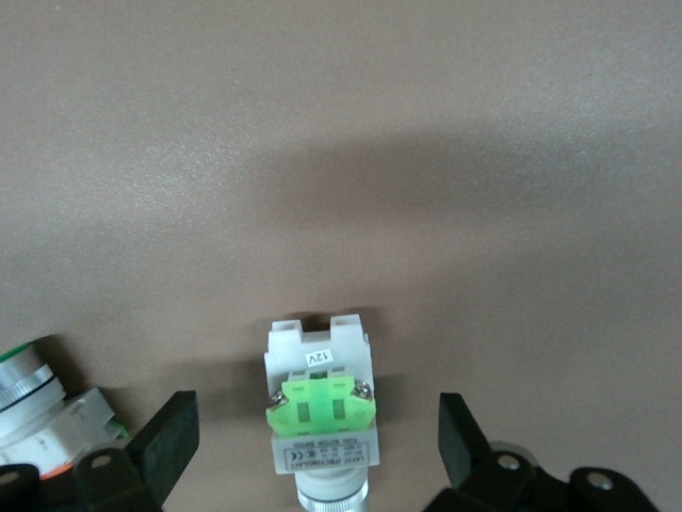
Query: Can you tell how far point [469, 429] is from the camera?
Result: 124 millimetres
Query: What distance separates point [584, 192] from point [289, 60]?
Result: 120 millimetres
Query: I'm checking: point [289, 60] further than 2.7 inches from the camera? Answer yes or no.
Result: Yes
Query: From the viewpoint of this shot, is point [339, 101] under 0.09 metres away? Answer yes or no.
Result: No
